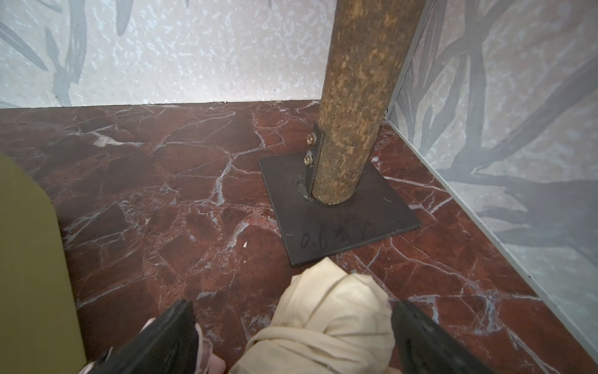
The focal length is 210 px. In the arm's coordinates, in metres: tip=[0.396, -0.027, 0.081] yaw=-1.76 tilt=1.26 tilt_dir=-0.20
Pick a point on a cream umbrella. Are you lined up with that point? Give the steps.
Cream umbrella: pixel (330, 317)
Spot straight below the gripper: (292, 324)
Gap right in the image ≈ 0.020 m
Gap up in the image ≈ 0.002 m
Image right, in the arm's axes = (cos(yaw), sin(yaw)) = (cos(-1.76), sin(-1.76)) = (-0.188, -0.982)
Image up, in the arm's axes = (-sin(yaw), cos(yaw)) = (0.982, -0.188)
Move = gap right × image right + gap up × image up = 0.020 × (-0.188, -0.982) + 0.002 × (0.982, -0.188) = (-0.002, -0.020) m
Goal = tip + move = (0.396, -0.027) + (-0.002, -0.020) = (0.394, -0.047) m
Length of the move = √((-0.002)² + (-0.020)²) = 0.02010 m
Lined up (within 0.02 m)? 0.02010 ≥ 0.02, so no
